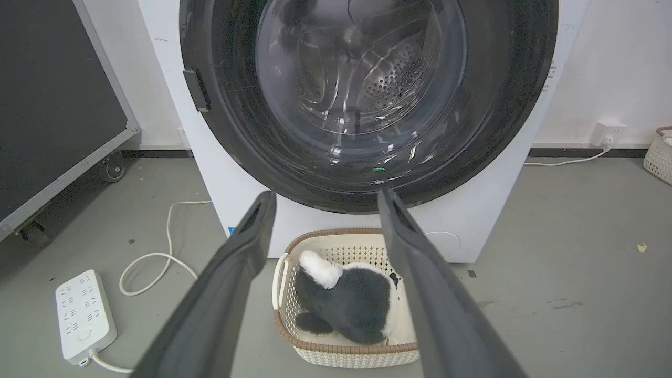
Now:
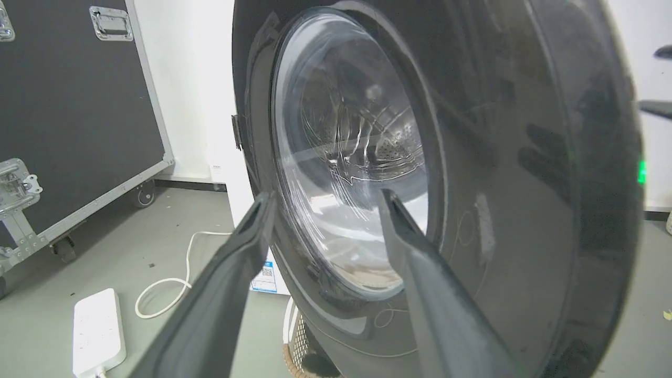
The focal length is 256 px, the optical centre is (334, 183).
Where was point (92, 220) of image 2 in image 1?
[60, 201]
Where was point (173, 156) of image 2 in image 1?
[137, 123]
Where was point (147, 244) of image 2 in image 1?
[124, 220]
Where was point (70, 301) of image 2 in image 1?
[50, 286]
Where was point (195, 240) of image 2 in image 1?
[174, 211]
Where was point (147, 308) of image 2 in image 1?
[132, 285]
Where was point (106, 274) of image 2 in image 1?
[85, 255]
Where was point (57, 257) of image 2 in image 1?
[28, 243]
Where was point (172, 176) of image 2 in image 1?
[140, 145]
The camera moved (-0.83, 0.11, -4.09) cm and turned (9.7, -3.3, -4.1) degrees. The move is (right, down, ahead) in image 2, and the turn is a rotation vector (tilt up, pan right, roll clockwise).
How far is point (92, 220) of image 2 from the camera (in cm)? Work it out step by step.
Same point in image 1: (60, 201)
Lens distortion: too large to triangulate
Depth: about 102.7 cm
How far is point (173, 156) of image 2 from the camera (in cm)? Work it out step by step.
Same point in image 1: (137, 123)
Lens distortion: small
With the camera's turn undone = (137, 123) rotated by (-9.7, 3.3, 4.1) degrees = (167, 156)
Parallax in x = 167 - 173 = -6 px, too small to triangulate
Depth: about 117.3 cm
